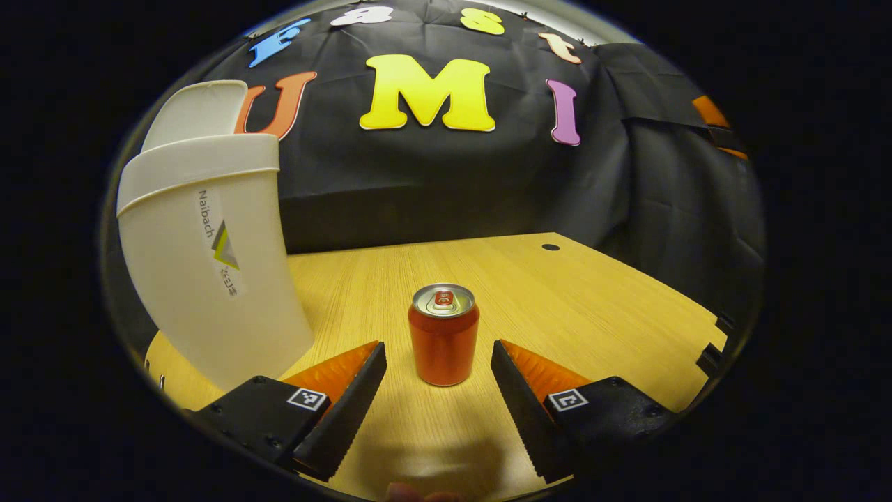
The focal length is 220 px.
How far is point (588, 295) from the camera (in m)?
0.338
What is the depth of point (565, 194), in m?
0.621
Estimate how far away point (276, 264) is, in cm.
17.8
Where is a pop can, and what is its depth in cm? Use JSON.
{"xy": [443, 335], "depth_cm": 16.0}
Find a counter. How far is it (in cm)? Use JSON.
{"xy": [578, 292], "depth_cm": 35.1}
